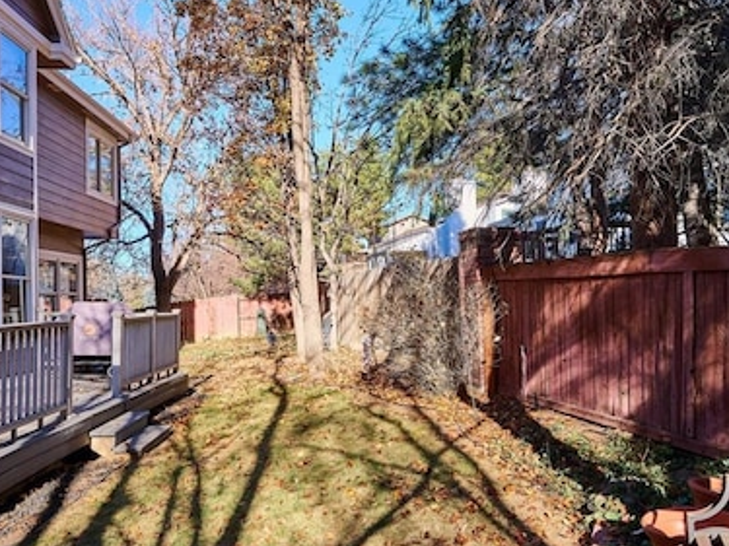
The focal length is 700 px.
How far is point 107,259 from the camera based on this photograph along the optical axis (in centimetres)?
3166

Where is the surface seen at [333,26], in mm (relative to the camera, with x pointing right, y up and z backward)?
(-487, 3938, -11122)

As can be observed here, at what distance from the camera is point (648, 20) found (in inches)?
264

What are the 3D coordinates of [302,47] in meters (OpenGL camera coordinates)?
(-0.92, 3.38, -10.49)

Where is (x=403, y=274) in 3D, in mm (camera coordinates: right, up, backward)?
(607, -23, -10828)

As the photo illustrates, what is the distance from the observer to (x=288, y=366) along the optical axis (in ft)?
38.0

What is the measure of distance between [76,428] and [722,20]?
7.07 meters

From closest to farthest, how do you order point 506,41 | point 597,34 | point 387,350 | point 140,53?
point 597,34
point 506,41
point 387,350
point 140,53

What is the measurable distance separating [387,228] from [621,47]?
16.8 meters

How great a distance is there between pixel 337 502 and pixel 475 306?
4.24 metres

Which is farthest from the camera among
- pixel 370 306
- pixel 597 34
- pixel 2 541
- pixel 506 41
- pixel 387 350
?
pixel 370 306

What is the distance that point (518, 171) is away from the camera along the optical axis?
8259 millimetres

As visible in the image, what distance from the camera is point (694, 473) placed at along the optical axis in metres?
5.18

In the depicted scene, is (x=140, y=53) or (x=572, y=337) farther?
(x=140, y=53)

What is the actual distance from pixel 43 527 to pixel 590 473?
13.6 ft

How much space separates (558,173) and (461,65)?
474 centimetres

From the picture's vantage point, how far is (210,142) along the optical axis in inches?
759

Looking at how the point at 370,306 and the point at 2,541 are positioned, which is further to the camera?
the point at 370,306

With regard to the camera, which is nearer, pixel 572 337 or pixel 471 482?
pixel 471 482

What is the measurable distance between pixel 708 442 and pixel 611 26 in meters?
3.92

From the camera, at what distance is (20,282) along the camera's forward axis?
10.1 meters

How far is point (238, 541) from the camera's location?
4808 mm

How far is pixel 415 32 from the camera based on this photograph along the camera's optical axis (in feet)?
41.2
